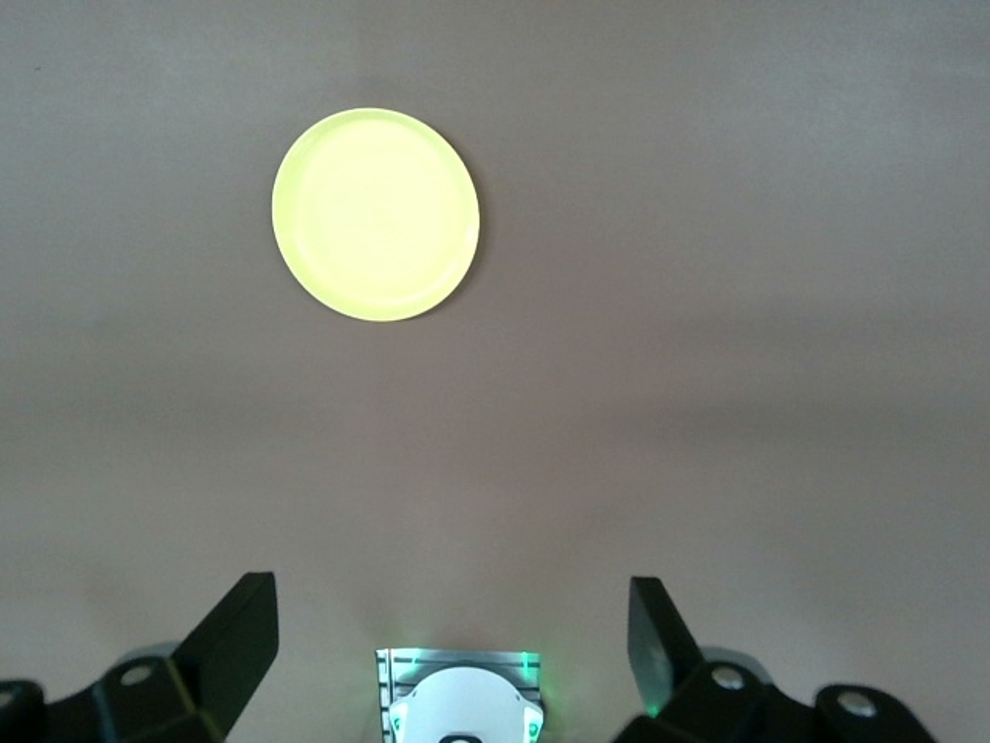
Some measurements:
How far left or right, up or down, and forward or back must the fingertips move to reach the yellow plate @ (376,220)? (Unit: inches)
3.8 in to the left, 6.1 in up, 16.0 in forward
